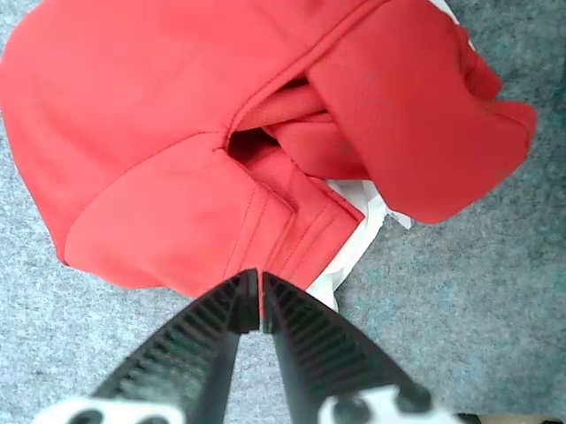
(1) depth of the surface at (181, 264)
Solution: ~0.197 meters
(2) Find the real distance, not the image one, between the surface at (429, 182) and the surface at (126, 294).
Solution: ~0.198 meters
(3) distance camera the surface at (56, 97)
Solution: ~0.171 meters
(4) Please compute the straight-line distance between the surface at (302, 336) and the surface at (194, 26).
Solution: ~0.117 meters
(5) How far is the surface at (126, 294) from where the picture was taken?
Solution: ~0.254 meters
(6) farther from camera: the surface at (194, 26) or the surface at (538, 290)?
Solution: the surface at (538, 290)
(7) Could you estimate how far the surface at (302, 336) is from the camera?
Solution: ~0.098 meters
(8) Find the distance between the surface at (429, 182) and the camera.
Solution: ~0.141 meters
